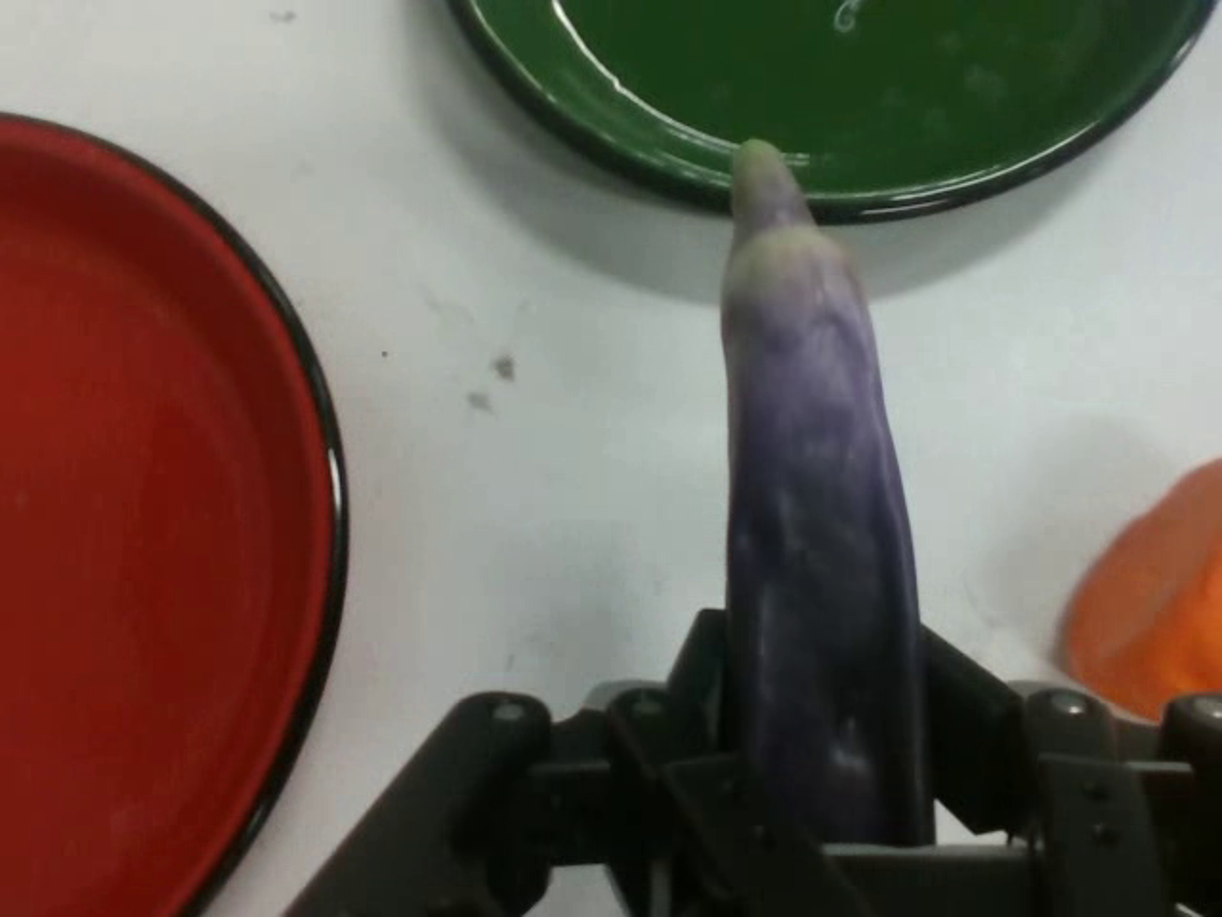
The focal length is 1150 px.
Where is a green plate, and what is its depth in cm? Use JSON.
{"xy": [652, 134], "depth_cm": 32.0}
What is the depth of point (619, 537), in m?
0.304
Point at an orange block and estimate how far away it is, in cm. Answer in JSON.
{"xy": [1156, 612], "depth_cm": 26.2}
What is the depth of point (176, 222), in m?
0.294
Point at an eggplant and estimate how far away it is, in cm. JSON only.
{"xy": [816, 554], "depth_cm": 15.4}
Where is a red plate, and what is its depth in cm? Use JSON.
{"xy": [155, 499], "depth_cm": 30.8}
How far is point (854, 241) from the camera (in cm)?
32.5
